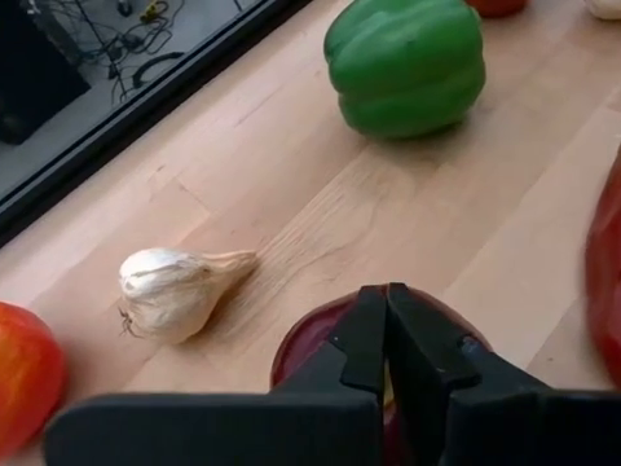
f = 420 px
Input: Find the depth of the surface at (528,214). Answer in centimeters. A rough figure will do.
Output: 20 cm or so.
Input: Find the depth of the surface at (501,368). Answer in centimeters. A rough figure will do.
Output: 6 cm or so.
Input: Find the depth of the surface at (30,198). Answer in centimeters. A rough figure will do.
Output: 31 cm or so.
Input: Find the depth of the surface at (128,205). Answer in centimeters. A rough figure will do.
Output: 29 cm or so.
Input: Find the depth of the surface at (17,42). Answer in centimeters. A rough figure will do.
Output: 189 cm or so.
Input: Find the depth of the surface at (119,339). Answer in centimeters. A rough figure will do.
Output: 23 cm or so.
